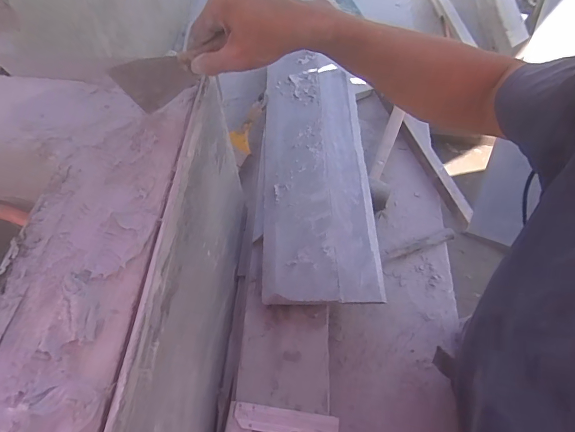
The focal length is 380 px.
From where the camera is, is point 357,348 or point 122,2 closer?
point 357,348

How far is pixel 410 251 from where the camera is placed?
0.789 meters

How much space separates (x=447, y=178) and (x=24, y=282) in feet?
2.683

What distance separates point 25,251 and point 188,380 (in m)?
0.224

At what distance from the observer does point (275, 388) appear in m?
0.595

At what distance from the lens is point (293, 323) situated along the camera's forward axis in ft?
2.136

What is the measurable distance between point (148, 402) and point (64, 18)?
25.87 inches

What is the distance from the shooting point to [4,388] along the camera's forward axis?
31.8cm

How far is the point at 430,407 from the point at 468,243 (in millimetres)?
1168

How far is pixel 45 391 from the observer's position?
31.4 centimetres

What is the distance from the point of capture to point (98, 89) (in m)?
0.510

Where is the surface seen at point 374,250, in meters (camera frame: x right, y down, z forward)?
(0.165, 0.066, 0.702)

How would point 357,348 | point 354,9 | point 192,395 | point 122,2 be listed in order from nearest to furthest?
point 192,395 < point 357,348 < point 122,2 < point 354,9

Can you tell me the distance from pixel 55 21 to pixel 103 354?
587mm

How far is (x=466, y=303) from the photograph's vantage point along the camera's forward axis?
157.9 cm

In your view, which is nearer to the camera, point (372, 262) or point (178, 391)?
point (178, 391)

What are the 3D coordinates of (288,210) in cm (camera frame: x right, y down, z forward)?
(0.4, -1.1, 72.6)

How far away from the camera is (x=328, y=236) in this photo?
70.1 centimetres

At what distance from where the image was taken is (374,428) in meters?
0.638

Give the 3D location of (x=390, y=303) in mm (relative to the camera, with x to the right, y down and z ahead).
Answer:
(210, 177, 753)

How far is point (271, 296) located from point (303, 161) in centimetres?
29.9

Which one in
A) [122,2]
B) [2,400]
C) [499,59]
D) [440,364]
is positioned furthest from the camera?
[122,2]

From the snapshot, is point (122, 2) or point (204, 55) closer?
point (204, 55)
